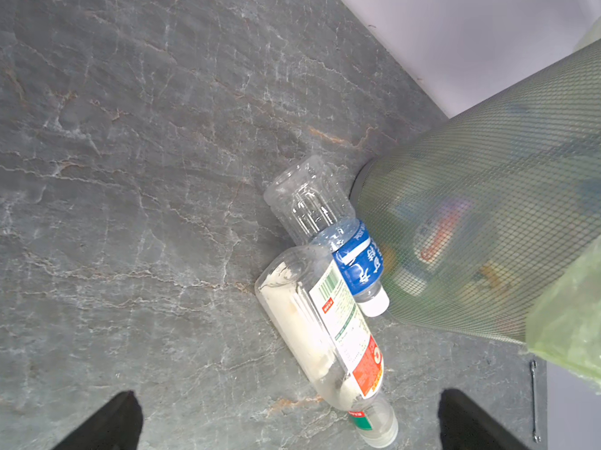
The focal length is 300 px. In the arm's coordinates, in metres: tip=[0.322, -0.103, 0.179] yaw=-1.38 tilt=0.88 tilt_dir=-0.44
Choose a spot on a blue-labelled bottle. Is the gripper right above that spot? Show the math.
Blue-labelled bottle: at (311, 207)
Spot straight below the gripper: (155, 348)
Error right in the image ~ 0.103 m
Error up in the image ~ 0.106 m
Image right, in the arm's axes = (cos(yaw), sin(yaw)) = (cos(-1.38), sin(-1.38)) = (0.190, -0.982)
Image up, in the arm's axes = (-sin(yaw), cos(yaw)) = (0.982, 0.190)
Move = error right * image right + error up * image up = 0.103 * (0.190, -0.982) + 0.106 * (0.982, 0.190) = (0.124, -0.081) m
Goal = tip + move = (0.322, -0.103) + (0.124, -0.081) = (0.446, -0.184) m
Length of the move = sqrt(0.124**2 + (-0.081)**2) = 0.148 m
Lined up (within 0.02 m)? 0.148 >= 0.02, so no
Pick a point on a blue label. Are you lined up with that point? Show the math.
Blue label: at (359, 256)
Spot straight below the gripper: (155, 348)
Error right in the image ~ 0.152 m
Error up in the image ~ 0.070 m
Image right, in the arm's axes = (cos(yaw), sin(yaw)) = (cos(-1.38), sin(-1.38)) = (0.190, -0.982)
Image up, in the arm's axes = (-sin(yaw), cos(yaw)) = (0.982, 0.190)
Move = error right * image right + error up * image up = 0.152 * (0.190, -0.982) + 0.070 * (0.982, 0.190) = (0.098, -0.136) m
Goal = tip + move = (0.322, -0.103) + (0.098, -0.136) = (0.420, -0.239) m
Length of the move = sqrt(0.098**2 + (-0.136)**2) = 0.168 m
Lined up (within 0.02 m)? 0.168 >= 0.02, so no
